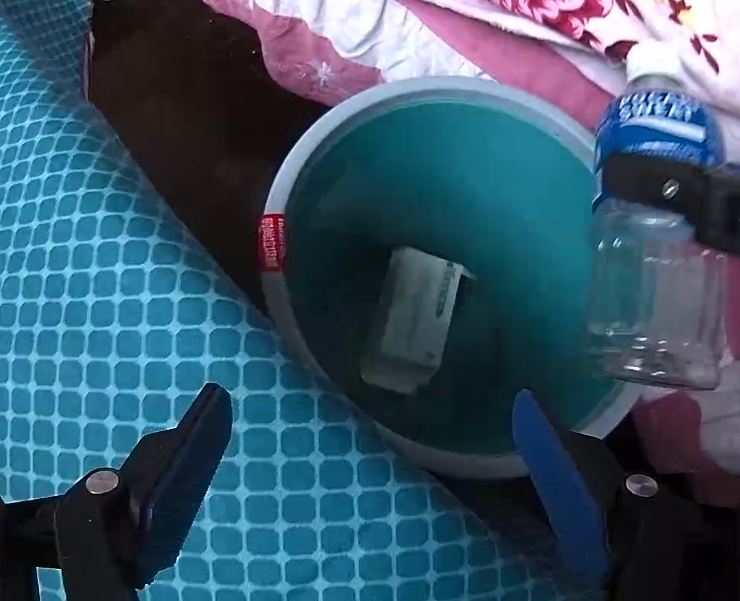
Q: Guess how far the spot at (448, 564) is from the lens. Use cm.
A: 13.6
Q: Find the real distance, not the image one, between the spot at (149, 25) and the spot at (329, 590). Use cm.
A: 114.7
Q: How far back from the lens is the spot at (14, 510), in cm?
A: 6.4
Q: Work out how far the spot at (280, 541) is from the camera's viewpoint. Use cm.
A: 13.4
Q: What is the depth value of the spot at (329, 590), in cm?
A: 13.1
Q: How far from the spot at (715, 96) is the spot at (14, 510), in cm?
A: 32.6
